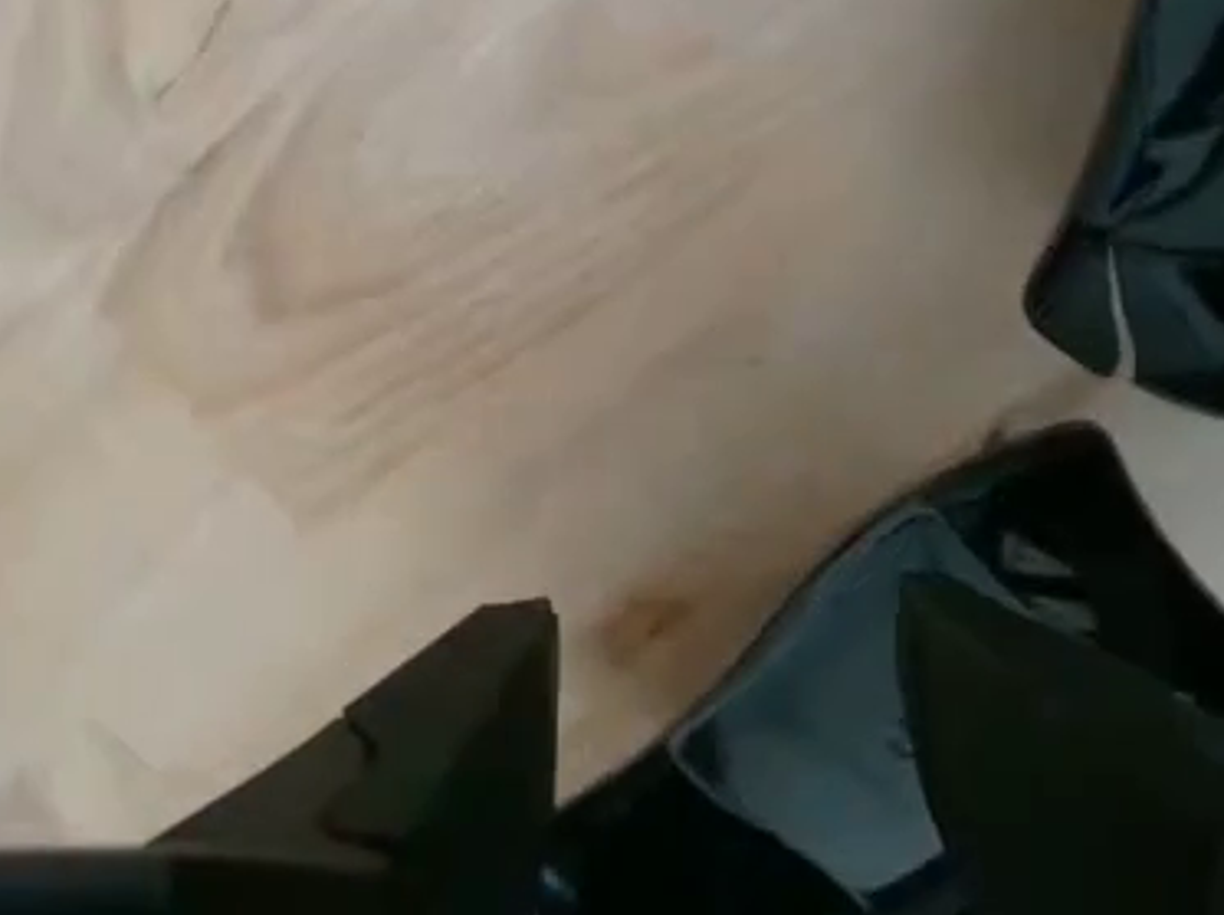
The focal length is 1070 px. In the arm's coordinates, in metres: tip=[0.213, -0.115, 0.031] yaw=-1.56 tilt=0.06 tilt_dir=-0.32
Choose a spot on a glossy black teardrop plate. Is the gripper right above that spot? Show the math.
Glossy black teardrop plate: at (753, 874)
Spot straight below the gripper: (688, 480)
Gap right in the image ≈ 0.006 m
Gap up in the image ≈ -0.038 m
Image right, in the arm's axes = (cos(yaw), sin(yaw)) = (cos(-1.56), sin(-1.56)) = (0.011, -1.000)
Image up, in the arm's axes = (-sin(yaw), cos(yaw)) = (1.000, 0.011)
Move = gap right × image right + gap up × image up = 0.006 × (0.011, -1.000) + (-0.038) × (1.000, 0.011) = (-0.038, -0.006) m
New position = tip + move = (0.213, -0.115) + (-0.038, -0.006) = (0.175, -0.121) m
Length of the move = √((-0.038)² + (-0.006)²) = 0.038 m
Lined up (within 0.02 m)? 0.038 ≥ 0.02, so no
